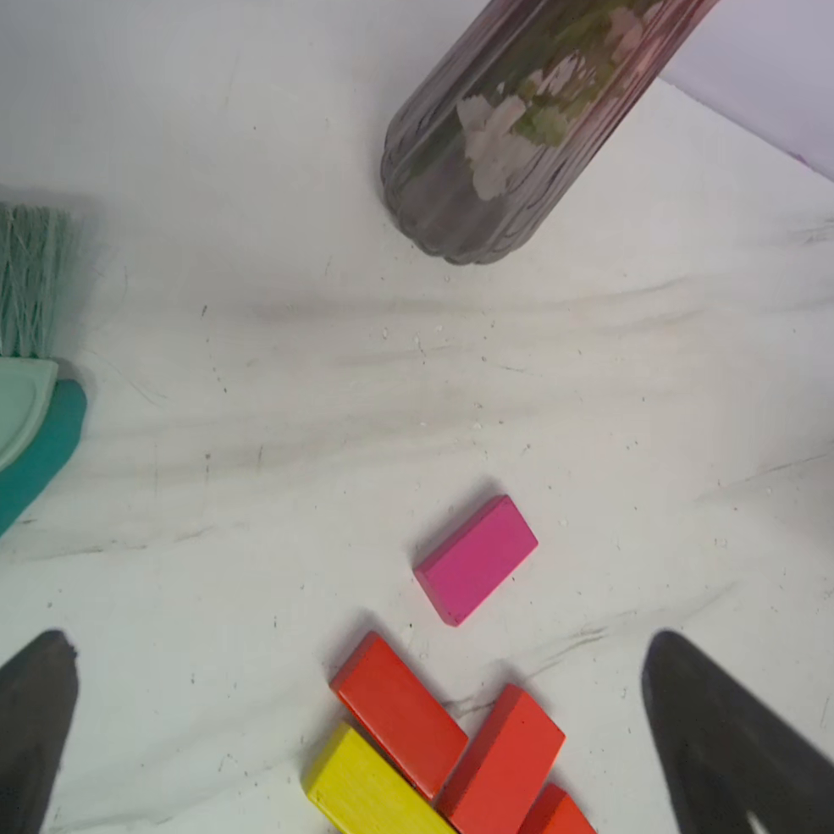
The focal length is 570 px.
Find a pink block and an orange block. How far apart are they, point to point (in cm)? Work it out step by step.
Pink block: pixel (477, 556), depth: about 28.1 cm
Orange block: pixel (489, 793), depth: about 25.0 cm
Difference in the image plane: about 8.6 cm
Depth difference = 28.1 - 25.0 = 3.1 cm
Distance = sqrt(difference in the image plane^2 + depth difference^2) = sqrt(8.6^2 + 3.1^2) = 9.1 cm
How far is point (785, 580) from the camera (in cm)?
35.3
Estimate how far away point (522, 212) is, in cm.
29.4
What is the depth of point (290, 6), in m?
0.36
